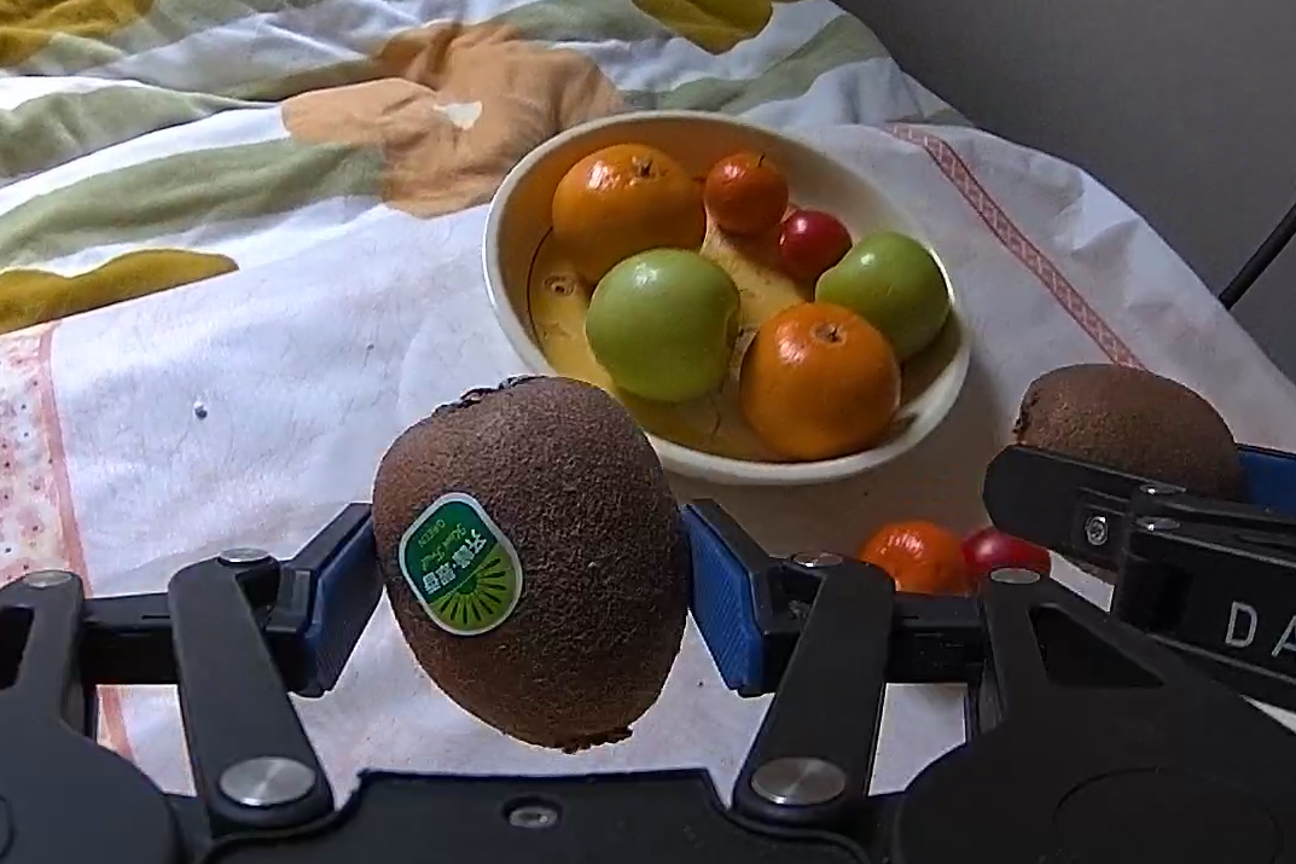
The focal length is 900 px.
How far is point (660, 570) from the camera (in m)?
0.13
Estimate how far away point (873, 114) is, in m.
0.73
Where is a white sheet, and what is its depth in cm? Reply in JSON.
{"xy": [259, 375], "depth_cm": 32.8}
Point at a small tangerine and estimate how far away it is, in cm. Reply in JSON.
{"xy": [917, 556], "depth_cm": 26.5}
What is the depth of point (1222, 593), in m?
0.09
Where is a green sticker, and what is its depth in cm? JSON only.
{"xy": [461, 566], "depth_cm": 12.3}
